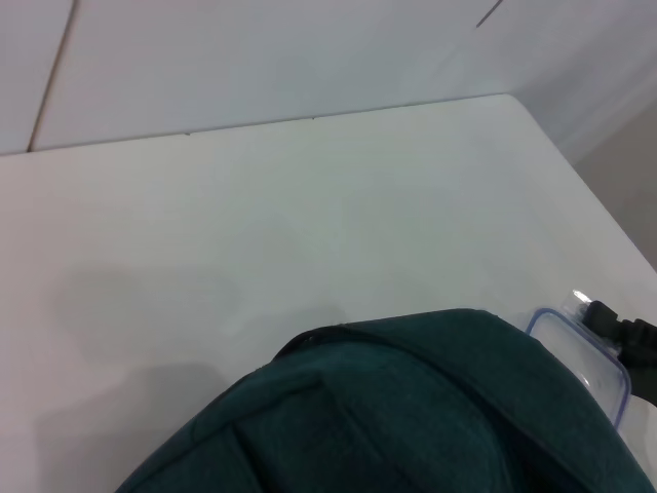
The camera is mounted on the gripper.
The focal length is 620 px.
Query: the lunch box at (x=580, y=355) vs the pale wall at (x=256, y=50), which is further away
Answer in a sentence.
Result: Between the lunch box at (x=580, y=355) and the pale wall at (x=256, y=50), the one lying at greater depth is the lunch box.
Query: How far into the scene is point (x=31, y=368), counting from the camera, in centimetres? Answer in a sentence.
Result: Measured from the camera, point (x=31, y=368) is 31 centimetres away.
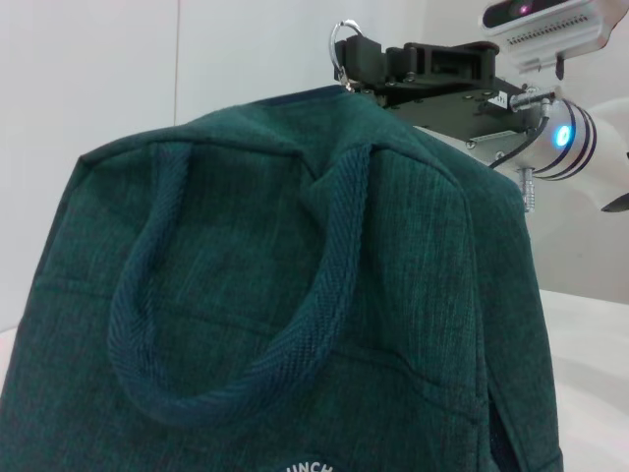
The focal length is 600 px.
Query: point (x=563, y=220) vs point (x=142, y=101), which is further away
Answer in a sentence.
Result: Between point (x=563, y=220) and point (x=142, y=101), the one lying at greater depth is point (x=563, y=220).
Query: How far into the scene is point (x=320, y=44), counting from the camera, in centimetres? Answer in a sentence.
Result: Measured from the camera, point (x=320, y=44) is 98 centimetres away.
